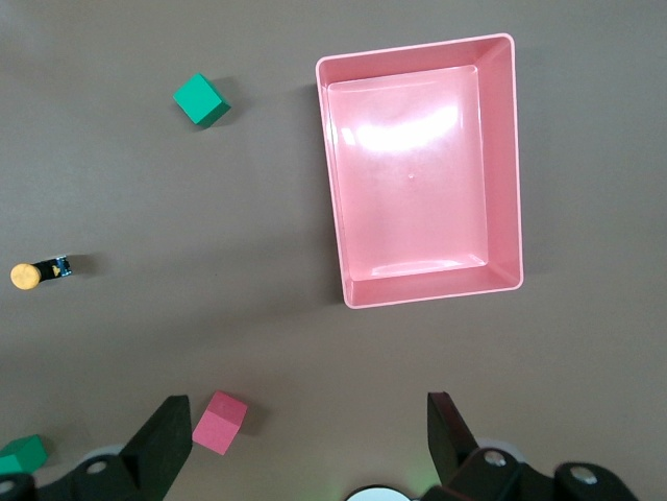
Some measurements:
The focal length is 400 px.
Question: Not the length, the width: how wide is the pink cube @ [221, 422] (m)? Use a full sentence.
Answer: A gripper closing on the pink cube @ [221, 422] needs an opening of about 0.060 m.

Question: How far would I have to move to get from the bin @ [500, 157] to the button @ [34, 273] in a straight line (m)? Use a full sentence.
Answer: The real-world distance between the bin @ [500, 157] and the button @ [34, 273] is approximately 0.667 m.

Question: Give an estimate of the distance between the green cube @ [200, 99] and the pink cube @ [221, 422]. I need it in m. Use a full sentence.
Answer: The segment joining the green cube @ [200, 99] and the pink cube @ [221, 422] has a length of 0.480 m.

